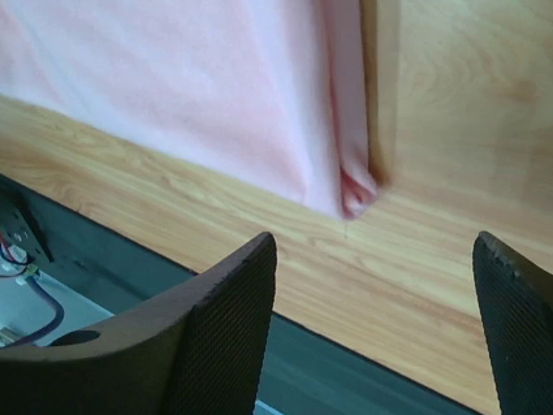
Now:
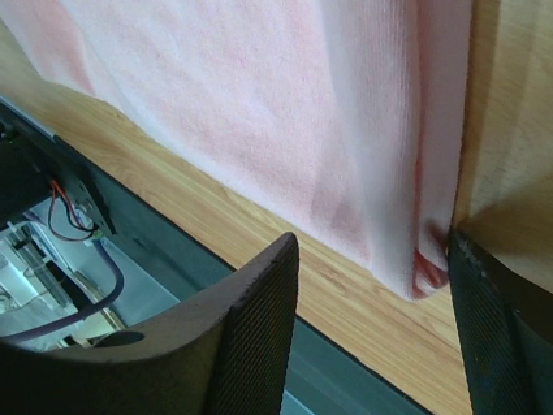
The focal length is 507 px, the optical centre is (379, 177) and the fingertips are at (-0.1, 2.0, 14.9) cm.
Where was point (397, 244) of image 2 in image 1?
[325, 171]
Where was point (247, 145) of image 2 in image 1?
[190, 110]
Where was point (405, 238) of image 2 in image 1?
[329, 160]
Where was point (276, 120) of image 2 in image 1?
[214, 82]
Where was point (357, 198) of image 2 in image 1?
[289, 140]
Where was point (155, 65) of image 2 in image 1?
[101, 50]
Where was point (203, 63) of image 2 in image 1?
[146, 40]
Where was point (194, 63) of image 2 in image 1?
[138, 42]
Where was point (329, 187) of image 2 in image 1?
[265, 135]
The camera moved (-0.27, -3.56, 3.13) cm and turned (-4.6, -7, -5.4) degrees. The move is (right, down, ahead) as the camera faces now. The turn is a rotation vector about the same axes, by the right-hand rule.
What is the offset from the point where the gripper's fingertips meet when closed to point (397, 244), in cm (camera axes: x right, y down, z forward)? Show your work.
Same point in image 1: (325, 171)
Lens distortion: small
Without the rotation = (325, 171) rotated by (4.6, 7, 5.4) degrees = (390, 128)
Shift in y = 128 − 244 = -116 px
Pixels from centre = 128 − 177 = -49 px
Depth = (focal length × move down − pixels from centre × move ahead) ÷ shift = (507 × (-3.56) − (-49) × 3.13) ÷ (-116) = (-1804.92 − (-153.37)) ÷ (-116) = -1651.55 ÷ (-116) = 14.2 cm
Right of the camera = (x − centre x) × depth ÷ focal length = (397 − 379) × 14.2 ÷ 507 = 0.5 cm
Down from the camera = (y − centre y) × depth ÷ focal length = (244 − 177) × 14.2 ÷ 507 = 1.9 cm
From the fingertips = (right, down, depth) − fingertips = (0.5, 1.9, 14.2) − (-0.1, 2.0, 14.9) = (0.6, -0.1, -0.7) cm
Would closing now pinch that exact spot? yes
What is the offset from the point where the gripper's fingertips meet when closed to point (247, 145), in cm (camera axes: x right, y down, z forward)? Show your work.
Same point in image 1: (190, 110)
Lens distortion: small
Without the rotation = (190, 110) rotated by (4.6, 7, 5.4) degrees = (264, 57)
Shift in y = 57 − 145 = -88 px
Pixels from centre = 57 − 177 = -120 px
Depth = (focal length × move down − pixels from centre × move ahead) ÷ shift = (507 × (-3.56) − (-120) × 3.13) ÷ (-88) = (-1804.92 − (-375.6)) ÷ (-88) = -1429.32 ÷ (-88) = 16.2 cm
Right of the camera = (x − centre x) × depth ÷ focal length = (247 − 379) × 16.2 ÷ 507 = -4.2 cm
Down from the camera = (y − centre y) × depth ÷ focal length = (145 − 177) × 16.2 ÷ 507 = -1.0 cm
From the fingertips = (right, down, depth) − fingertips = (-4.2, -1.0, 16.2) − (-0.1, 2.0, 14.9) = (-4.1, -3.0, 1.3) cm
Would closing now pinch that exact spot? no
